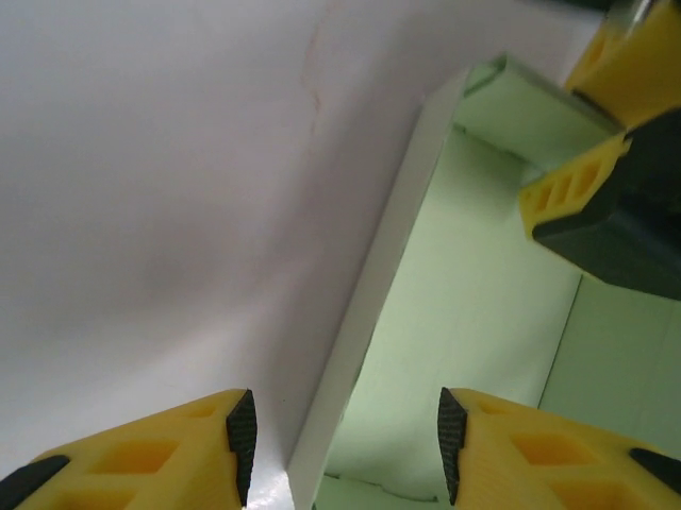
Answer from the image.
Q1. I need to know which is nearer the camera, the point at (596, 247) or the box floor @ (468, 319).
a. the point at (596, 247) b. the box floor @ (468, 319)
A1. a

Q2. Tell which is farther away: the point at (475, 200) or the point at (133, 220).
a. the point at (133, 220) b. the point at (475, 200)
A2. b

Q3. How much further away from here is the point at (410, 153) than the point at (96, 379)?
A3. 0.9in

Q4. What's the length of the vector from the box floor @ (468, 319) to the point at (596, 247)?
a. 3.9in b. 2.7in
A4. b

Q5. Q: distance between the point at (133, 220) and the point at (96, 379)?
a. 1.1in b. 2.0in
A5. b

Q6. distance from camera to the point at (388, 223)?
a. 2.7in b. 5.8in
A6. b

